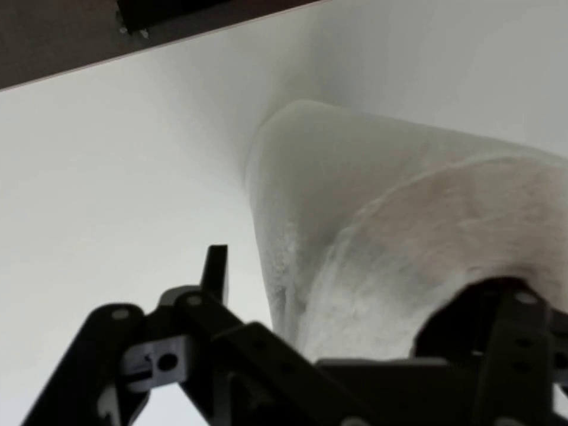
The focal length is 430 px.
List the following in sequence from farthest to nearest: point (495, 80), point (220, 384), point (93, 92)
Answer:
1. point (495, 80)
2. point (93, 92)
3. point (220, 384)

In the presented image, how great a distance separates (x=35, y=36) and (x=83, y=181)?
3.040ft

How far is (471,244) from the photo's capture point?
4.98 inches

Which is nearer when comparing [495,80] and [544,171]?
[544,171]

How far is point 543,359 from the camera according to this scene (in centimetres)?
9.3

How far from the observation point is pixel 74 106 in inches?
14.79

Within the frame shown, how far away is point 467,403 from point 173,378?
72 mm

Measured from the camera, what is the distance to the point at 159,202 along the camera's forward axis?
0.408 metres

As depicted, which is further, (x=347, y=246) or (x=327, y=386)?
(x=347, y=246)

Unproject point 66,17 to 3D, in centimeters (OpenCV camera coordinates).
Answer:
(-55.6, -50.1, 107.5)

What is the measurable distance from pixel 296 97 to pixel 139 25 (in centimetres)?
72.1

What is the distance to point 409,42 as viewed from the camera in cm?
39.8

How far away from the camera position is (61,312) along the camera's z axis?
1.396 ft

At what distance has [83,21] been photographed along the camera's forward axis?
108.0 centimetres

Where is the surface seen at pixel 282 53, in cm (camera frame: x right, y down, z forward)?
(-0.2, -14.1, 38.7)

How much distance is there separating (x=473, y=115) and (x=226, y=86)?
23.1 cm

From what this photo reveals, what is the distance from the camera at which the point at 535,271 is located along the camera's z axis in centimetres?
13.0

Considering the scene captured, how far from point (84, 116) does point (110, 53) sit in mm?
845

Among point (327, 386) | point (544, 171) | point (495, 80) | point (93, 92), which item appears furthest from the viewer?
point (495, 80)

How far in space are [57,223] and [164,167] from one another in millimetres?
118

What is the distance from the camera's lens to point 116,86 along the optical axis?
14.80 inches

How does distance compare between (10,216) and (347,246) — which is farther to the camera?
(10,216)

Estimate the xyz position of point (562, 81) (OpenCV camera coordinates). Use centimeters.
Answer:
(25.5, -12.1, 42.3)
